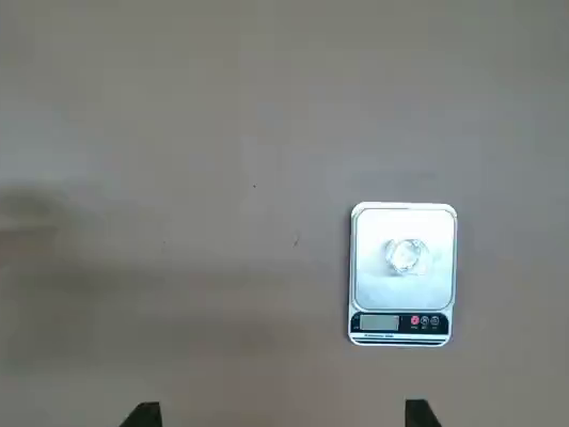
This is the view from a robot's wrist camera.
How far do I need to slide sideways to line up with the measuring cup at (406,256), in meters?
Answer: right by 0.138
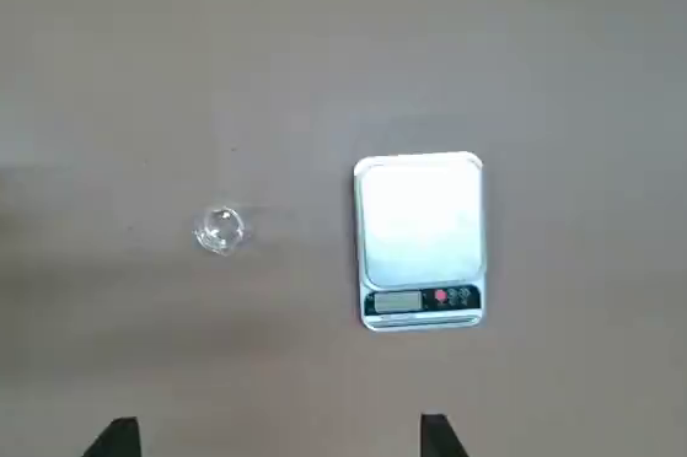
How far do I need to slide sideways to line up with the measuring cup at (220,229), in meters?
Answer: left by 0.101
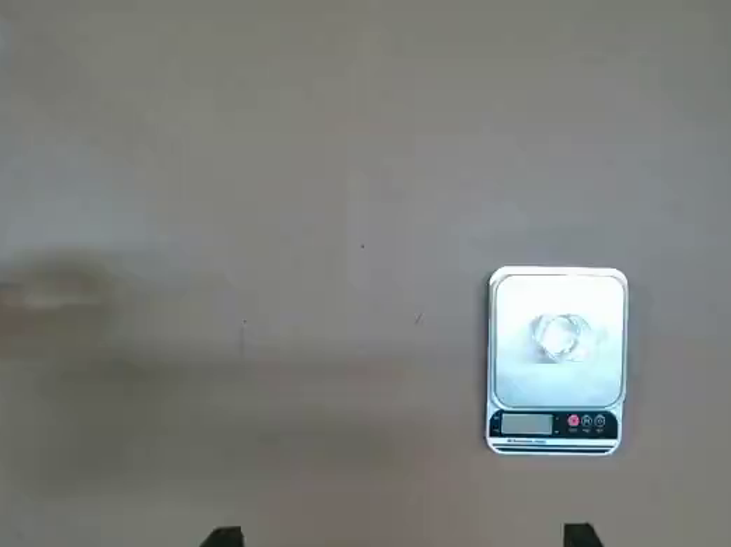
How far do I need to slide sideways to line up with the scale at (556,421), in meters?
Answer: right by 0.133
